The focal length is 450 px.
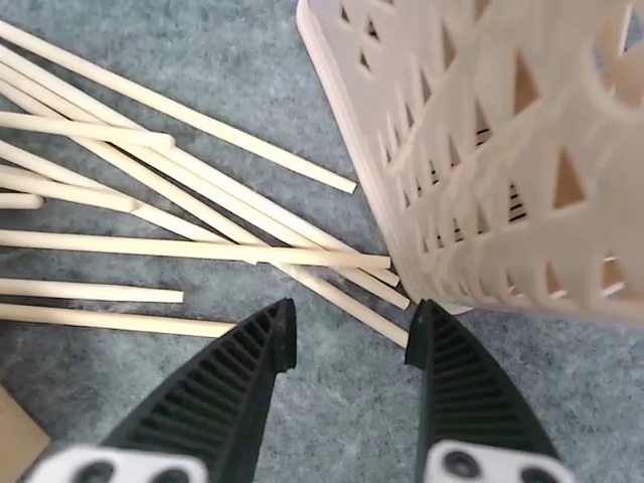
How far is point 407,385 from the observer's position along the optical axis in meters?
0.165

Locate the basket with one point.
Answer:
(483, 152)

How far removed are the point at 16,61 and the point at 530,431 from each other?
0.203 metres

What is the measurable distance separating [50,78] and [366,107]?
11.8 cm

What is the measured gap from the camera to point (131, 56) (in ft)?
0.584

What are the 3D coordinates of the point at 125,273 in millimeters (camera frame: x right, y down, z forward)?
(-74, 11, 164)

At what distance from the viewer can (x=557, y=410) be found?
0.166 metres

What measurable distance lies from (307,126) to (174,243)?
6.7 cm

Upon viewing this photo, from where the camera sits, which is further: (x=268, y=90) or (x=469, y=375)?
(x=268, y=90)

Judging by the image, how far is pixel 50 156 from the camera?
16.9 centimetres

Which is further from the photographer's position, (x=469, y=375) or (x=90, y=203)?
(x=90, y=203)

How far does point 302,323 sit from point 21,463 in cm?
9.3

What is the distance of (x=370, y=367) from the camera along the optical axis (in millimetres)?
165

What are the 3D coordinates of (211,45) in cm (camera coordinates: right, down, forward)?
(-4.8, -7.8, 18.1)

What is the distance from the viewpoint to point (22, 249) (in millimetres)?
163

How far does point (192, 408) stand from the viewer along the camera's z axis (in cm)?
8.9

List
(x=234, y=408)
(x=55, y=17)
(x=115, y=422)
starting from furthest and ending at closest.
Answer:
(x=55, y=17)
(x=115, y=422)
(x=234, y=408)

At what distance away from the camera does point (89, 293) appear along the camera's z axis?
0.159 metres
